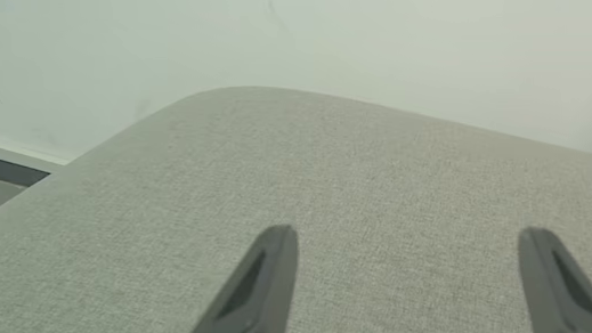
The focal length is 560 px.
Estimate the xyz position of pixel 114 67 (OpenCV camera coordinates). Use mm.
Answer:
(-251, -136, 839)

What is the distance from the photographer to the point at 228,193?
367 millimetres

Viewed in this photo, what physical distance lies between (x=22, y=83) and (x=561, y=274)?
3.111 feet

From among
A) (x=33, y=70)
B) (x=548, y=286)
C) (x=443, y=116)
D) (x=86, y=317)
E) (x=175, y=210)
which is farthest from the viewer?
(x=33, y=70)

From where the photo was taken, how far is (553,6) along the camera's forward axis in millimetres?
594

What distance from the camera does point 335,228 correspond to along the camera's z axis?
0.330 metres

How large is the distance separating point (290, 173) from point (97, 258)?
0.135m

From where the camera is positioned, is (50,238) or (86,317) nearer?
(86,317)

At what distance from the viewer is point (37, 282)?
0.977 ft

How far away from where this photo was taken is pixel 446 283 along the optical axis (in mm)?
284

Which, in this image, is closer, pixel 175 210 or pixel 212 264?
pixel 212 264

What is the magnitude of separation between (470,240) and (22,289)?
0.242 meters

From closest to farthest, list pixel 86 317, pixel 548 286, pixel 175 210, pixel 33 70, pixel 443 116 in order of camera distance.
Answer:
pixel 548 286, pixel 86 317, pixel 175 210, pixel 443 116, pixel 33 70

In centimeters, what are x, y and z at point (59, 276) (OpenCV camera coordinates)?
(-12.1, 5.8, 30.0)

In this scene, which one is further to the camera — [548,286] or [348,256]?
[348,256]

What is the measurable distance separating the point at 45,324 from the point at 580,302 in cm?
25.3

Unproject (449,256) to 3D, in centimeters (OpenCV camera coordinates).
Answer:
(8.7, 5.1, 30.3)

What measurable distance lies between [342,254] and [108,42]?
0.628 m

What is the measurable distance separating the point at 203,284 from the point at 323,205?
3.84 inches

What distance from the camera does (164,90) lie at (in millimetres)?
821

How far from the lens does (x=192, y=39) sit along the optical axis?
2.548ft

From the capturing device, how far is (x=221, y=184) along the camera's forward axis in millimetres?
378

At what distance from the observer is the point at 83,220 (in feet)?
1.133
